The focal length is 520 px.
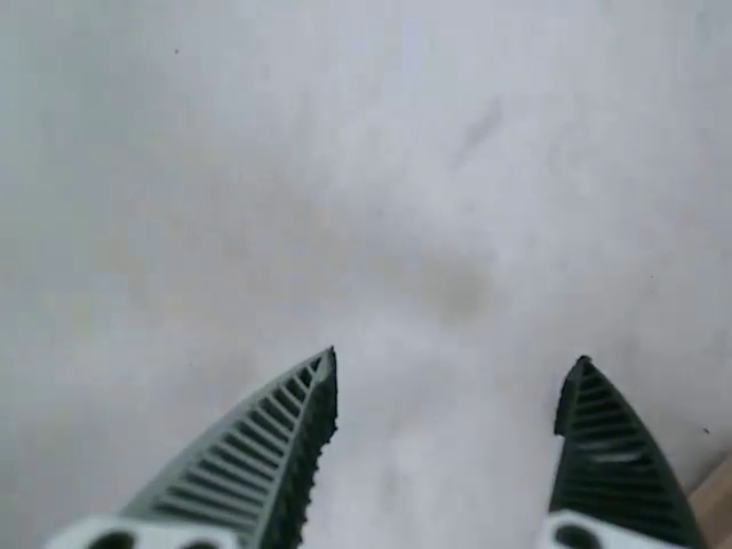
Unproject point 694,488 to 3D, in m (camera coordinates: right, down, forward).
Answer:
(0.096, 0.062, 0.151)

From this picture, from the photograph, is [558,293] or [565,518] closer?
[565,518]

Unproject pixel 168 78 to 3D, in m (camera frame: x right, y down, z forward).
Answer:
(-0.054, -0.054, 0.141)

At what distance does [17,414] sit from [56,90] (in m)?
0.090

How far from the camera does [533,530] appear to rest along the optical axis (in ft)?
0.494

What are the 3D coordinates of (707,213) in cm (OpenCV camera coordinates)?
(9.6, -1.8, 14.6)

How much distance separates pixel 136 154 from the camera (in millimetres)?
142

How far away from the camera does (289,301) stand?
0.145 meters

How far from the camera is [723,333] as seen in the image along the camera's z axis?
148 mm

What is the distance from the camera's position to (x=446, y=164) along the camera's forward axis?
14.4 cm

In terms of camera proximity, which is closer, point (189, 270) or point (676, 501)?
point (676, 501)

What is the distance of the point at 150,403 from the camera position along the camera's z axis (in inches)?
5.75

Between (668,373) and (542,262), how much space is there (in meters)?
0.049

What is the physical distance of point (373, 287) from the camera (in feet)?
0.477

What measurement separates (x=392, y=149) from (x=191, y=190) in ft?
0.186

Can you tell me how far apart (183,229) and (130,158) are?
0.024 meters

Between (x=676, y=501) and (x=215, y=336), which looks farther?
(x=215, y=336)

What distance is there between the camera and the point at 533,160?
14.4cm

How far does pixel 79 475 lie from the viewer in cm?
14.7

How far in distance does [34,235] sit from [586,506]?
14.8 centimetres

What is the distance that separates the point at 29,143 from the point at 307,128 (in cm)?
7.6
